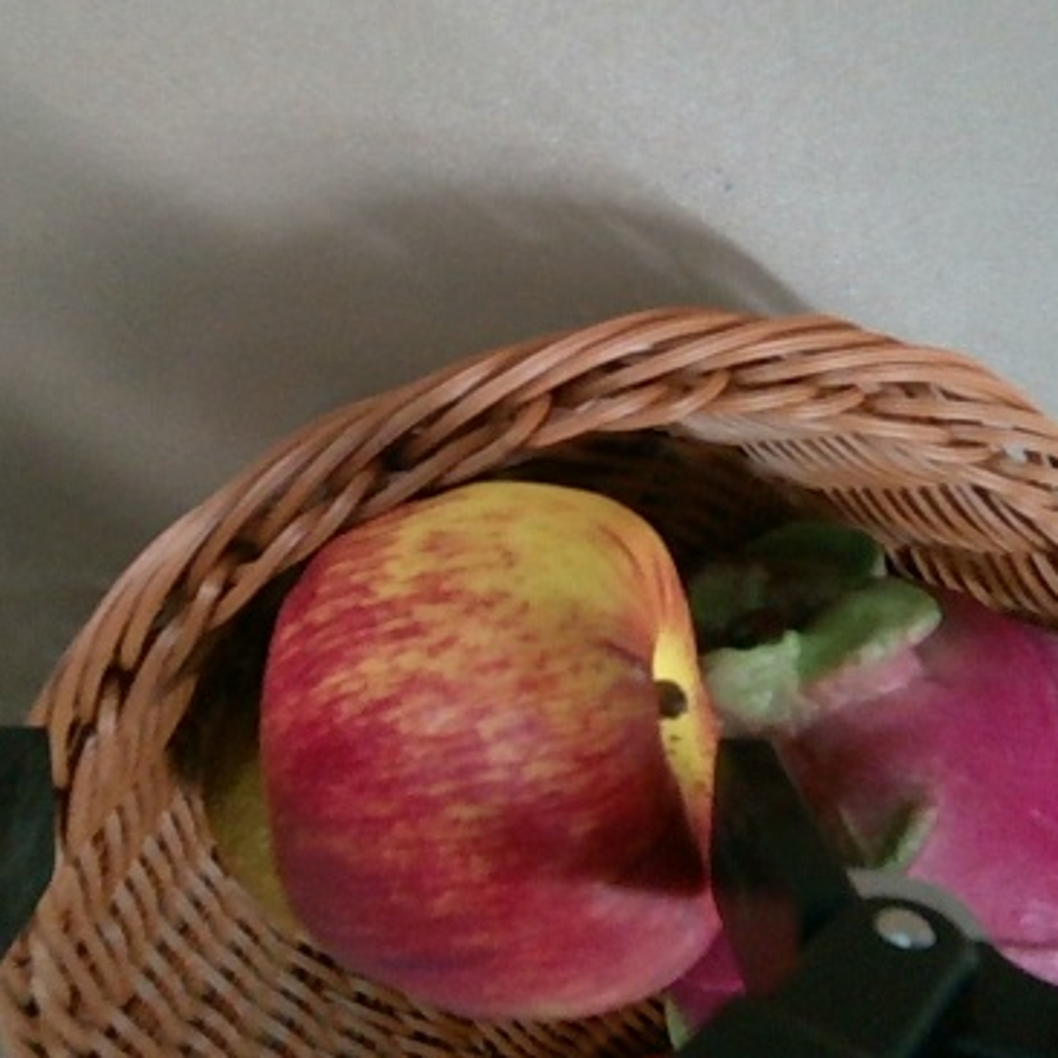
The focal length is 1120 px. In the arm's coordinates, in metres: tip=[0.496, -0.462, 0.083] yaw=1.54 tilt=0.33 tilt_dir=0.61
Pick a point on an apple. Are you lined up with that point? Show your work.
Apple: pixel (487, 721)
Going straight down, the gripper lands at: (384, 803)
Offset right in the picture: about 0.012 m
Offset up in the picture: about 0.023 m
Picture right, in the arm's axes = (cos(yaw), sin(yaw)) = (cos(1.54), sin(1.54)) = (0.031, 1.000)
Picture up, in the arm's axes = (-sin(yaw), cos(yaw)) = (-1.000, 0.031)
Move = offset right * picture right + offset up * picture up = 0.012 * (0.031, 1.000) + 0.023 * (-1.000, 0.031) = (-0.023, 0.013) m
Goal = tip + move = (0.496, -0.462) + (-0.023, 0.013) = (0.473, -0.449) m
Length of the move = sqrt((-0.023)^2 + 0.013^2) = 0.026 m
Lined up (within 0.02 m)? 0.026 >= 0.02, so no
